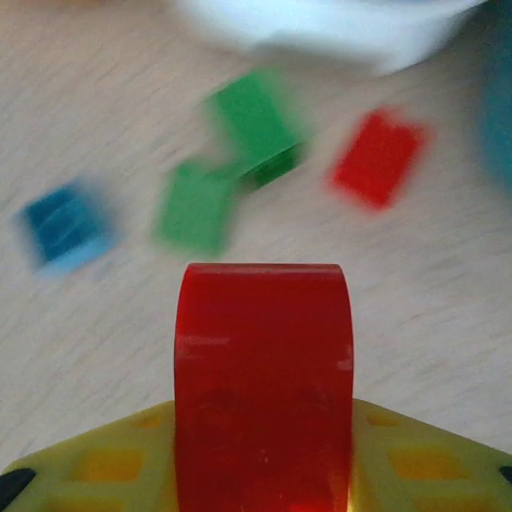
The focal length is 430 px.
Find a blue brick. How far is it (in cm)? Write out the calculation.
Pixel: (65, 223)
Edges: (48, 193), (85, 263)
Apparent span = √((85 - 48)² + (263 - 193)²) = 79 px
Physical span ≈ 3.6 cm
Depth = focal length × physical span / apparent span = 430 × 3.6 / 79 = 19.6 cm
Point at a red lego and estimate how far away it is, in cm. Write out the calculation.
Pixel: (263, 352)
Edges: (175, 392), (351, 392)
Apparent span = 351 - 175 = 176 px
Physical span ≈ 3.0 cm
Depth = focal length × physical span / apparent span = 430 × 3.0 / 176 = 7.3 cm
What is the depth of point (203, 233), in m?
0.195
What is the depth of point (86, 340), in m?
0.208
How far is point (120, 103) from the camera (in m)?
0.222
